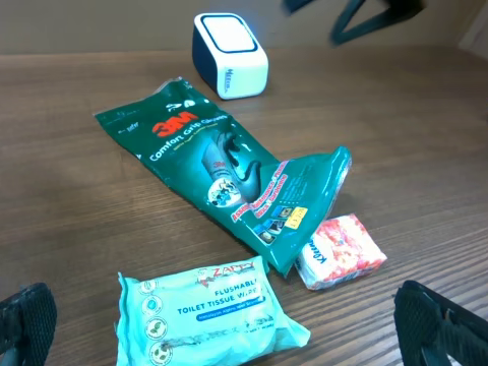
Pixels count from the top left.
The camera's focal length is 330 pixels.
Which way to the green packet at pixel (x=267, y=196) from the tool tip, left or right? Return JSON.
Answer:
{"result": "right"}
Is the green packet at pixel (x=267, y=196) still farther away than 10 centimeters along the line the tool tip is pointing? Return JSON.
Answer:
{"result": true}
